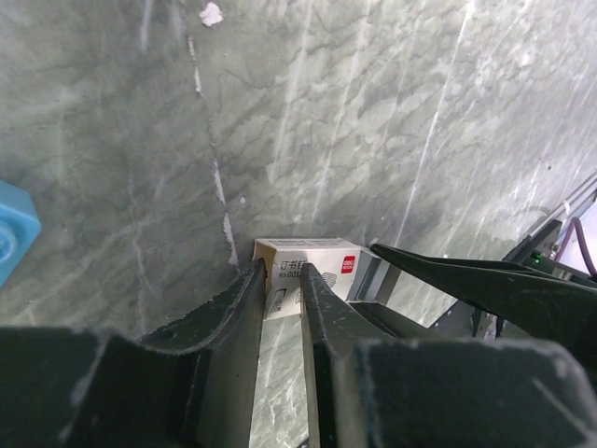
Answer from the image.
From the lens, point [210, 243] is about 13.6 centimeters away.
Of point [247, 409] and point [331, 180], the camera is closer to point [247, 409].
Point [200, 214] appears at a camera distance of 12.8 centimeters.
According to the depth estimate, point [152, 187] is 11.3 centimeters from the camera.
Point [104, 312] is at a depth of 11.9 centimeters.
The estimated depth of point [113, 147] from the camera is 10.2 centimeters.
